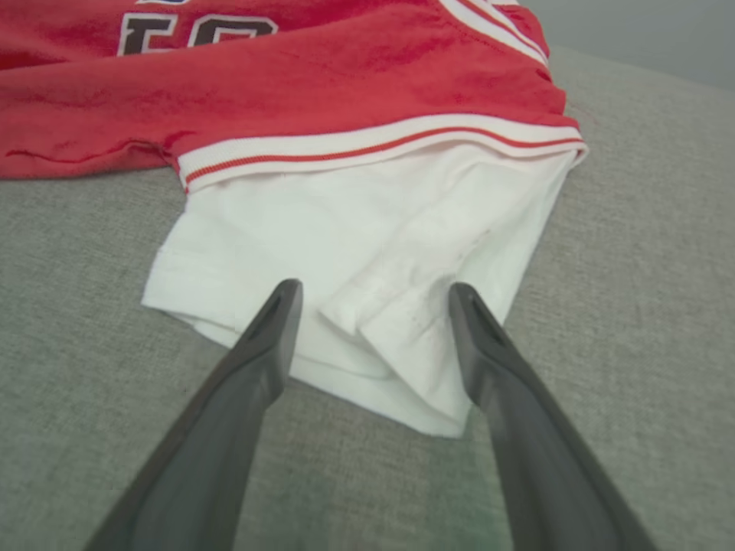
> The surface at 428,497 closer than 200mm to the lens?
yes
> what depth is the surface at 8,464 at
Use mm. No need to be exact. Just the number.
92
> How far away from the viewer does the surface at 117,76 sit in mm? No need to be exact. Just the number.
140
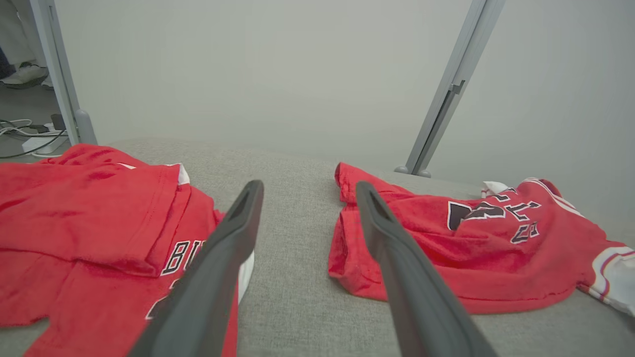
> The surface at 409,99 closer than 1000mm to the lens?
yes
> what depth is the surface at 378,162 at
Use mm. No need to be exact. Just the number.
712
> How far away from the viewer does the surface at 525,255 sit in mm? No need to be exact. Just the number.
240
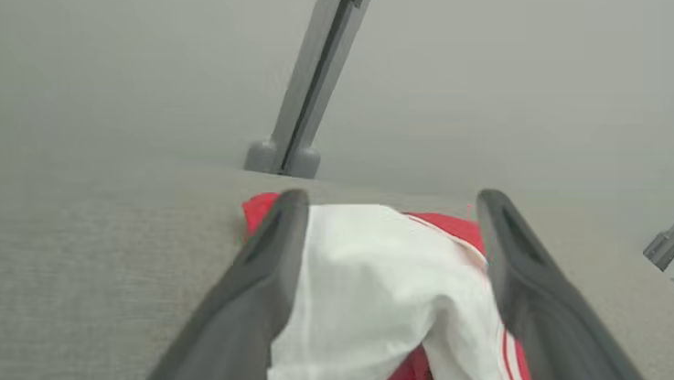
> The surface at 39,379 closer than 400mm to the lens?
yes
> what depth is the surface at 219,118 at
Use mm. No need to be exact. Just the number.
643
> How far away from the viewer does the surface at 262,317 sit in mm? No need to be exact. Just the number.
78
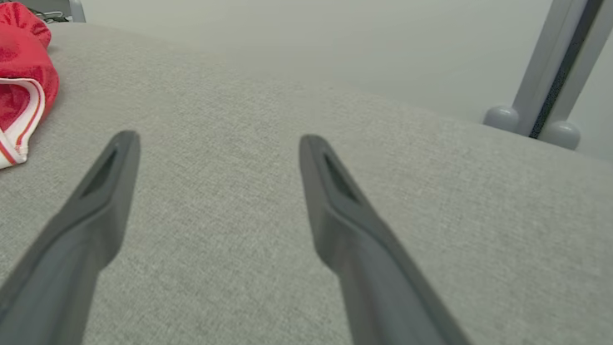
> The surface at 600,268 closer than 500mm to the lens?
yes
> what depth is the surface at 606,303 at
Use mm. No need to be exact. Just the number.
218
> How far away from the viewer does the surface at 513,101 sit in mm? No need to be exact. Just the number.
598
